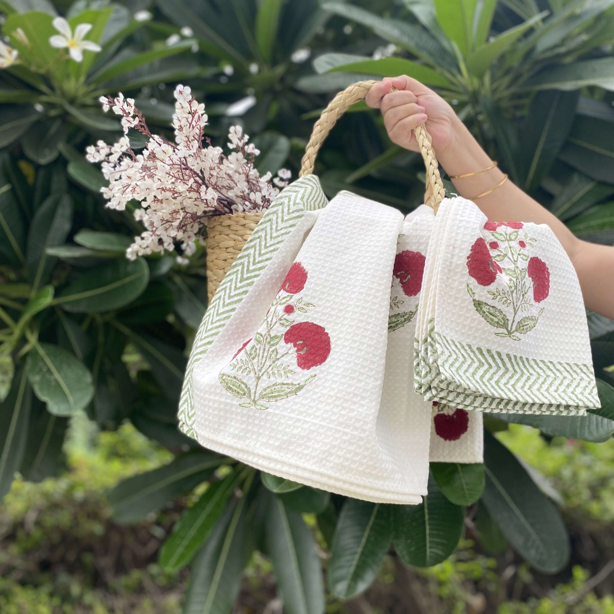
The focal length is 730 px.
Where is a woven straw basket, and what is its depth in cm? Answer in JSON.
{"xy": [245, 223], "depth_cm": 92.1}
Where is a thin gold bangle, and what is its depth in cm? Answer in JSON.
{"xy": [473, 173], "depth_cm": 99.2}
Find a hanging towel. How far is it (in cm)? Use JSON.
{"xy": [306, 354], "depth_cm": 81.4}
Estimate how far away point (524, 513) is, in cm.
129.2
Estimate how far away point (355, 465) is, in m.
0.767
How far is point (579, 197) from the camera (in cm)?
132.4
